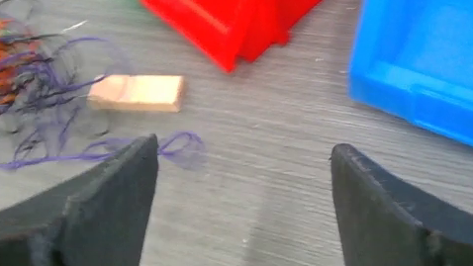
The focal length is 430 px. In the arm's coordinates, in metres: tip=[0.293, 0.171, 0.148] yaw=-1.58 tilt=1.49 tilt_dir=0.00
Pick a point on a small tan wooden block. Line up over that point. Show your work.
Small tan wooden block: pixel (121, 93)
Spot straight below the gripper: (294, 255)
Error right in the image: about -0.125 m
Error up in the image: about 0.124 m
Image right, in the arm's axes = (cos(yaw), sin(yaw)) = (cos(-1.58), sin(-1.58)) = (-0.009, -1.000)
Image up, in the arm's axes = (-sin(yaw), cos(yaw)) = (1.000, -0.009)
Move = error right * image right + error up * image up = -0.125 * (-0.009, -1.000) + 0.124 * (1.000, -0.009) = (0.125, 0.124) m
Target = tip + move = (0.293, 0.171) + (0.125, 0.124) = (0.418, 0.295) m
Length of the move = sqrt(0.125^2 + 0.124^2) = 0.176 m
Already lined up (within 0.02 m)? 0.176 >= 0.02, so no
